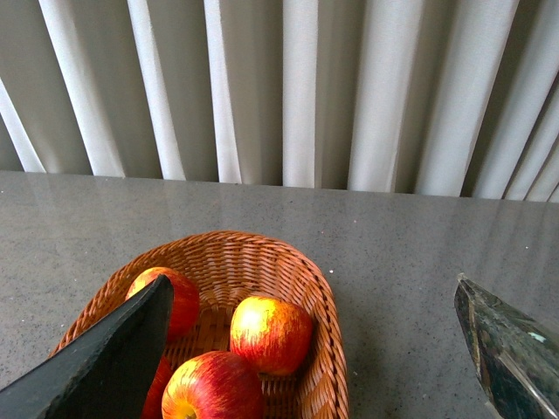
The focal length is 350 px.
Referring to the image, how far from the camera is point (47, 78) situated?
65.3 cm

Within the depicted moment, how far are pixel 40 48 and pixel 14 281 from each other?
1.397ft

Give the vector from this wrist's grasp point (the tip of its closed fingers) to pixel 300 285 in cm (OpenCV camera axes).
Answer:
(1.5, 5.3, 27.1)

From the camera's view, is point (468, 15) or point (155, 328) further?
point (468, 15)

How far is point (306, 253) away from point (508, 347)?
0.436 meters

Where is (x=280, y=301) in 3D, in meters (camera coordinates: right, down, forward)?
(0.002, 0.079, 0.320)

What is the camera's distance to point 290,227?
1.875ft

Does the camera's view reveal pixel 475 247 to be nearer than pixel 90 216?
Yes

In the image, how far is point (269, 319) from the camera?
29.5cm

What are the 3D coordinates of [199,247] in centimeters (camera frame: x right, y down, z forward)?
(-9.6, 3.9, 42.1)

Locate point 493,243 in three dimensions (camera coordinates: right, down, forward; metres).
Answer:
(0.331, 0.043, 0.533)

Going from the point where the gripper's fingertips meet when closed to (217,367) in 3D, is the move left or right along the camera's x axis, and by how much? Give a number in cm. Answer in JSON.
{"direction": "left", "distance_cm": 5.3}

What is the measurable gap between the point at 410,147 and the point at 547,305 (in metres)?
0.339

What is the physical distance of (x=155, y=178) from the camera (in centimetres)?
76.3

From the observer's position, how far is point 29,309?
42.5cm

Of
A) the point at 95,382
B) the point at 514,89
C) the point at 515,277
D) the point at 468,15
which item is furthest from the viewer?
the point at 514,89

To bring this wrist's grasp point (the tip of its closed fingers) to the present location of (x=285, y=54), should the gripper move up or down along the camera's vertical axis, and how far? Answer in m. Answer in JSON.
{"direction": "up", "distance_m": 0.283}

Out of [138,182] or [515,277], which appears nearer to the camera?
[515,277]

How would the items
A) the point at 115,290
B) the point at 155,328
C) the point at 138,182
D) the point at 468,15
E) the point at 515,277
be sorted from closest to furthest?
the point at 155,328
the point at 115,290
the point at 515,277
the point at 468,15
the point at 138,182

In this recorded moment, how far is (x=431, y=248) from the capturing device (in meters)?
0.522

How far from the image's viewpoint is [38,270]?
48.7 cm

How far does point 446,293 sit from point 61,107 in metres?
0.760

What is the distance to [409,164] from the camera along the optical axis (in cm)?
67.2

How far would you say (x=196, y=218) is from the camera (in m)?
0.597

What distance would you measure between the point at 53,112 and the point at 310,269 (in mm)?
630

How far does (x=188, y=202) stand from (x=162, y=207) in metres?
0.046

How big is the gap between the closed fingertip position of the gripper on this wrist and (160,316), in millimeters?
42
